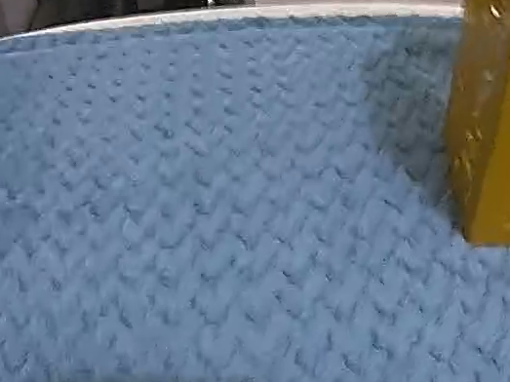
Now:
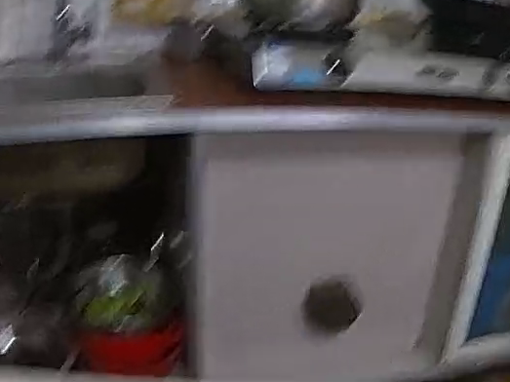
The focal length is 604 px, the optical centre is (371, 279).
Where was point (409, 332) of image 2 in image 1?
hidden
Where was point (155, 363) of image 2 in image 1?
hidden
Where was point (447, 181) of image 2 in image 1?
out of view
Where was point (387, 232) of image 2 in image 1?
out of view
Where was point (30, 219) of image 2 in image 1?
out of view
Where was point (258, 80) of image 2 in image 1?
out of view
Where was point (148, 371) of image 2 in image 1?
hidden
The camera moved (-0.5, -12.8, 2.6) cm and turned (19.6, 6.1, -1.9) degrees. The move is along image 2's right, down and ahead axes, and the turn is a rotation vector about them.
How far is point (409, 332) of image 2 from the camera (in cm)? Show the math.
In image 1: hidden, so can't triangulate
Estimated depth ≈ 144.9 cm
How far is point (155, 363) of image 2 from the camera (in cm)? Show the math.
In image 1: hidden, so can't triangulate
Estimated depth ≈ 116.1 cm
